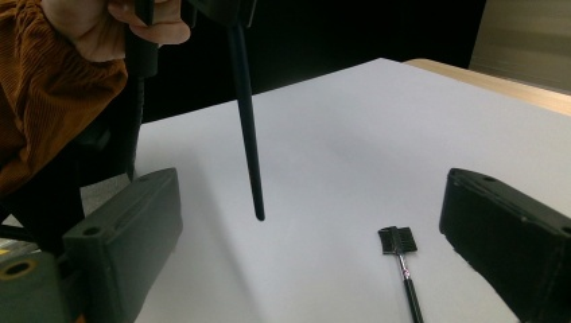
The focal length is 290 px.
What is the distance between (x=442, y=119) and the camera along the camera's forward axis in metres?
0.373

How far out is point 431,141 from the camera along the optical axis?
0.337 m

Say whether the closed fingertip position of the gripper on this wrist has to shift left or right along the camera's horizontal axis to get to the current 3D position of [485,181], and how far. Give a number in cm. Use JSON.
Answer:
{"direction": "right", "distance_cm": 4.7}

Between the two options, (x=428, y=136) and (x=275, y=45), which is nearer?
(x=428, y=136)

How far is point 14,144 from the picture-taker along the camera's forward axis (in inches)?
10.23

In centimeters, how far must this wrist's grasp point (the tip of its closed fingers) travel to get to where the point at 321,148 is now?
25.1

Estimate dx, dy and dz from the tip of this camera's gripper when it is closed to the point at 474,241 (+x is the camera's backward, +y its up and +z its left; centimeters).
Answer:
(3.2, -1.6, -4.4)

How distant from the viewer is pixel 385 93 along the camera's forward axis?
0.463 m

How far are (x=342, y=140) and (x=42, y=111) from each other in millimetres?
305

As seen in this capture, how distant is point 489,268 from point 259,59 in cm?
89.0

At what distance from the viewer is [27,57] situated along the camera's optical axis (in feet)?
0.759

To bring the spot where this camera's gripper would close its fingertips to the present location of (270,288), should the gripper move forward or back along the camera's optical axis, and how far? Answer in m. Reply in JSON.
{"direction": "forward", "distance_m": 0.103}

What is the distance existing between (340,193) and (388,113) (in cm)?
17.7

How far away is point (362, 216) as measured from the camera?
25.9cm

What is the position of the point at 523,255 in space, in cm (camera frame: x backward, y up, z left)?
(-6.6, -2.1, -5.4)

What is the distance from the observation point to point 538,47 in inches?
49.38

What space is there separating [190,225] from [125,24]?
0.590 ft

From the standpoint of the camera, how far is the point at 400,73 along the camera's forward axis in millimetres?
524

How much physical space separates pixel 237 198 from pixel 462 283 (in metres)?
0.206

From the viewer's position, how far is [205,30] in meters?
0.794

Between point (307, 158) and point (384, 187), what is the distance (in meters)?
0.099

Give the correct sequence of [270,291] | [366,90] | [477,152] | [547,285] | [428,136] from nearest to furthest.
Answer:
[547,285]
[270,291]
[477,152]
[428,136]
[366,90]

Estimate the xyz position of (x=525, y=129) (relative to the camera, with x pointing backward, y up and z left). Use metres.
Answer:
(-0.328, 0.035, -0.272)

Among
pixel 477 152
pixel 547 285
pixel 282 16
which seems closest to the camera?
pixel 547 285

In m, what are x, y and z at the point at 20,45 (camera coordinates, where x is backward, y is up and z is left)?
(-0.230, 0.091, 0.209)

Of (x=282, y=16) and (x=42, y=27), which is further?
(x=282, y=16)

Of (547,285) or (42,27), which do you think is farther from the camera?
(42,27)
